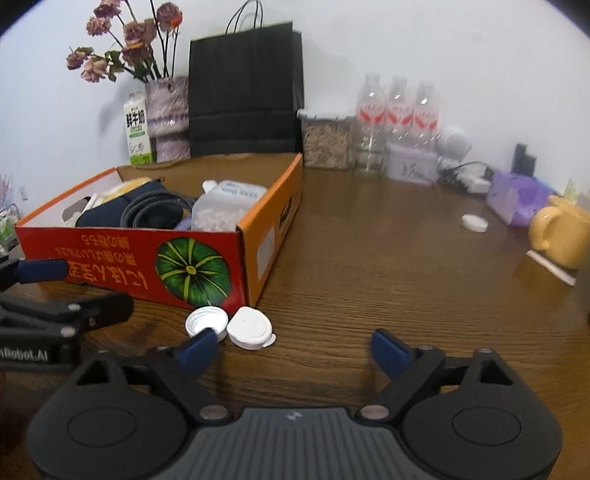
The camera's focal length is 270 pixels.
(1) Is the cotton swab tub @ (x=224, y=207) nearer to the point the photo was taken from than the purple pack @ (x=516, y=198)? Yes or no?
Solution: Yes.
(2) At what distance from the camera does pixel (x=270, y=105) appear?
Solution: Roughly 49.3 cm.
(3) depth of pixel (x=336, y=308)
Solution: Roughly 20.5 cm.
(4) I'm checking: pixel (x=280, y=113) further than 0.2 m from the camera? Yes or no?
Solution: Yes.
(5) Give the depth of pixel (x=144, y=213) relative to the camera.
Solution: Roughly 26.2 cm.
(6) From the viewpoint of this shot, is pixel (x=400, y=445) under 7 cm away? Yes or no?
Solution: Yes.
